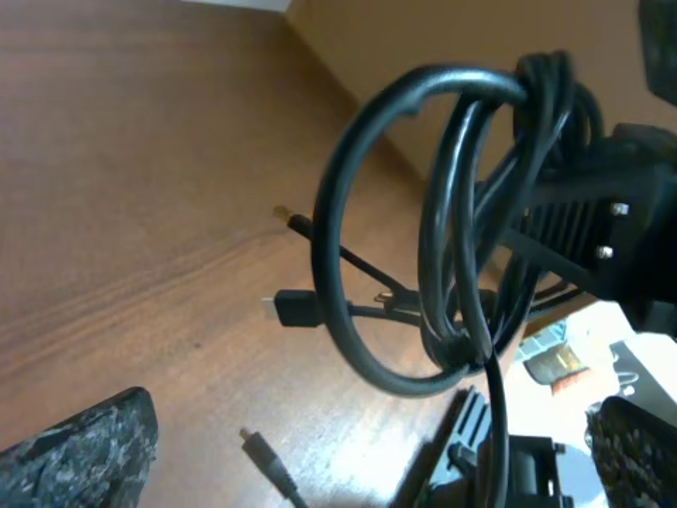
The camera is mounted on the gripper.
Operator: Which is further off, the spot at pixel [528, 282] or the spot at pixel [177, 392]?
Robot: the spot at pixel [177, 392]
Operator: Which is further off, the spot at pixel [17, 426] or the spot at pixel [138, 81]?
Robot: the spot at pixel [138, 81]
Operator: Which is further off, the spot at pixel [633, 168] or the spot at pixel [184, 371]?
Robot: the spot at pixel [184, 371]
